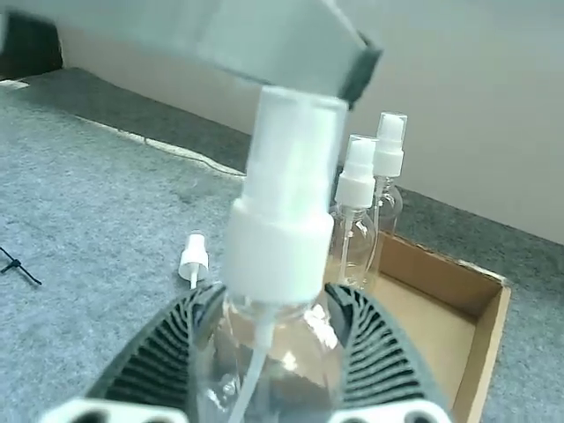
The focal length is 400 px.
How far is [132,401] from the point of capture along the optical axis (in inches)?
2.98

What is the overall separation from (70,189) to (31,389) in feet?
0.727

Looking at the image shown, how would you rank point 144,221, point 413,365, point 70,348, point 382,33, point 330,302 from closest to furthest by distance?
1. point 413,365
2. point 330,302
3. point 70,348
4. point 144,221
5. point 382,33

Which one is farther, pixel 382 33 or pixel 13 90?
pixel 13 90

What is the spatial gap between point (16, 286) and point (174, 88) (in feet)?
1.237

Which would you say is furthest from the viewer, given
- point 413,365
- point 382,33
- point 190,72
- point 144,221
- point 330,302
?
point 190,72

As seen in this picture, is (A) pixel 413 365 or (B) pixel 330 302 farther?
(B) pixel 330 302

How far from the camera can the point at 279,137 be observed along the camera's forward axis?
84 millimetres

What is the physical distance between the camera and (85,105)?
22.45 inches

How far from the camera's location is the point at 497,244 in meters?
0.407

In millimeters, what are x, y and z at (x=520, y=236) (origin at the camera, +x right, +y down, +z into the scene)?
(243, 26, 424)

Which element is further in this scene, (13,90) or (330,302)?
(13,90)

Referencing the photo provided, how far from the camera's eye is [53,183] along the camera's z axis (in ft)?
1.337

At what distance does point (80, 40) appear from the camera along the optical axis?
0.638 meters

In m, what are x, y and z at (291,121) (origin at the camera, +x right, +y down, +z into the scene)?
(0.000, -0.019, 0.083)

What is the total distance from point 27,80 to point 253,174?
0.697 metres

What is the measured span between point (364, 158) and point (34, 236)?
29.0cm

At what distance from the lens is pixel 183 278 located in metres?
0.316

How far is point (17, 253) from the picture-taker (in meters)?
0.323

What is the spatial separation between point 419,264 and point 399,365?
25.5 cm

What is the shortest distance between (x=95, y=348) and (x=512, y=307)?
32.4cm

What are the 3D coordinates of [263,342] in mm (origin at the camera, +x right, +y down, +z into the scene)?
(-7, 32, 99)

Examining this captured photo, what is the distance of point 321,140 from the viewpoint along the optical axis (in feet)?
0.282
